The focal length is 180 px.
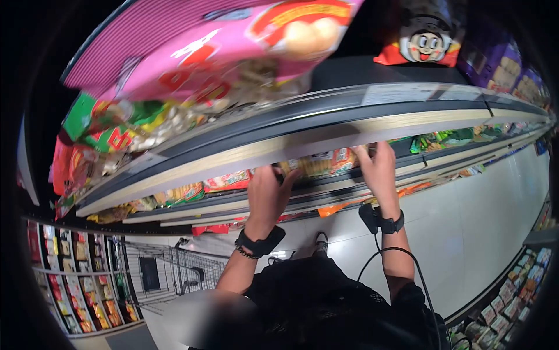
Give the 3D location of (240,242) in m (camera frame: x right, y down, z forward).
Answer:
(-0.097, 0.124, 0.324)

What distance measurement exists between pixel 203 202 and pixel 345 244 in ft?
4.87

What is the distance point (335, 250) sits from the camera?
1.44 m

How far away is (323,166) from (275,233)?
0.17 m

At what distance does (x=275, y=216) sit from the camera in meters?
0.33

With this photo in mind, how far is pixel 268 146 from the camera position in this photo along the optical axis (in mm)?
171

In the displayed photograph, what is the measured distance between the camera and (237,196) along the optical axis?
0.45 m

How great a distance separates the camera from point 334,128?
0.16 metres

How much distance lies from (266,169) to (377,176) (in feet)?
0.65

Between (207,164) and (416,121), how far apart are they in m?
0.23

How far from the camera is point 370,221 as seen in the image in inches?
13.75

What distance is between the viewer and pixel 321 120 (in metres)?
0.17

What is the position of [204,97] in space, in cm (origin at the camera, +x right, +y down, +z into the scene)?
(-5.4, -5.0, 9.5)

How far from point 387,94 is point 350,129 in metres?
0.05

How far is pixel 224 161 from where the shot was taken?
0.576 ft

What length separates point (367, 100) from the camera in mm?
151

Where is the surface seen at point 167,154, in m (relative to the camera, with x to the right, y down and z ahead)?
(-0.161, -0.031, 0.193)
